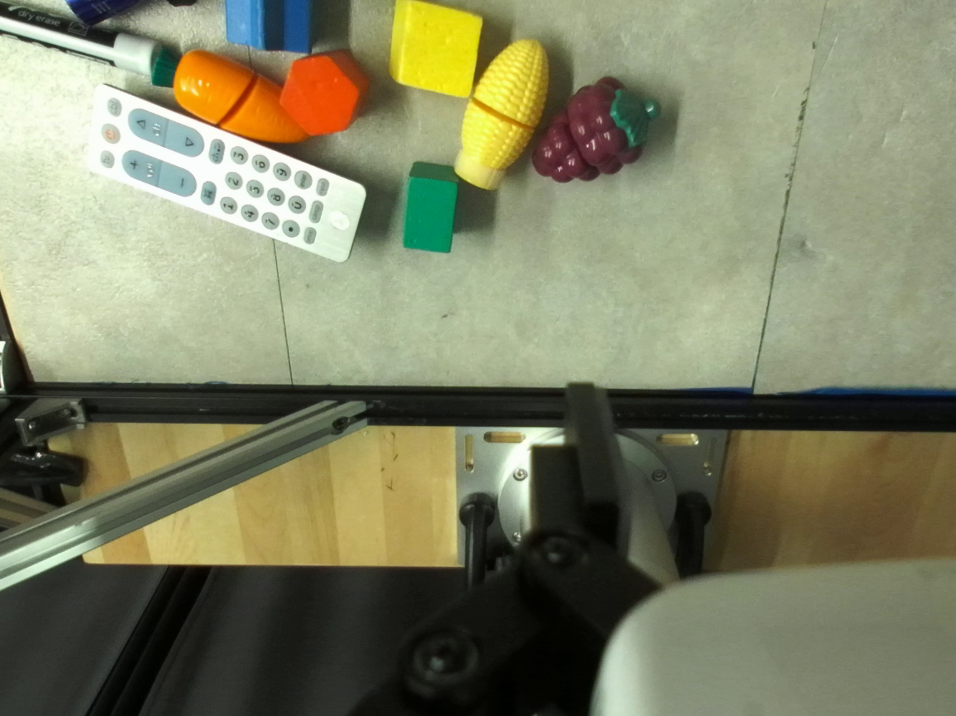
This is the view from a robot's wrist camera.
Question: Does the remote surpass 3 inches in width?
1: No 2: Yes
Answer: 1

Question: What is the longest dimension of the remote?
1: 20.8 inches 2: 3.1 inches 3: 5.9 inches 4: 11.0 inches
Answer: 3

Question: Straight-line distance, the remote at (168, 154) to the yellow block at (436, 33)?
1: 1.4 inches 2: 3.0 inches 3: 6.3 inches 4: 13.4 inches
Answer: 3

